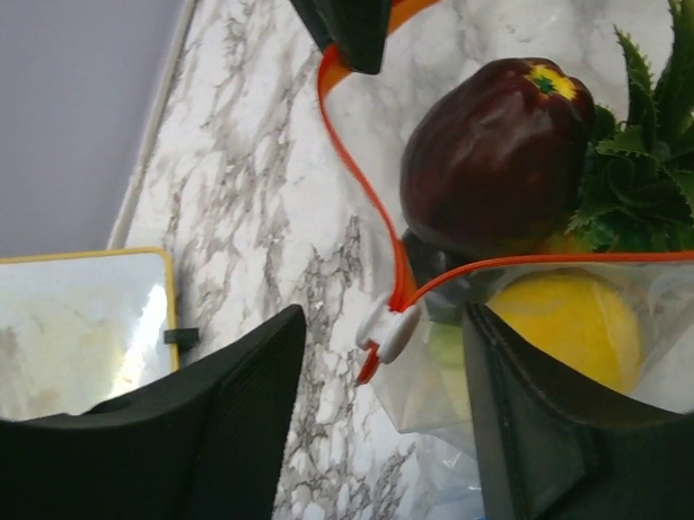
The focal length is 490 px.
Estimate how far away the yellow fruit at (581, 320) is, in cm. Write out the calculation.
Actual size ≈ 5.9 cm
Edge pixels: (513, 282), (641, 355)
Size in the image = √((641 - 513)² + (355 - 282)²) = 147 px
Distance = focal length × actual size / size in the image = 490 × 5.9 / 147 = 19.7 cm
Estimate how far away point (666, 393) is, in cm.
30.1
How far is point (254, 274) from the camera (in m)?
0.477
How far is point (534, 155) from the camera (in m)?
0.175
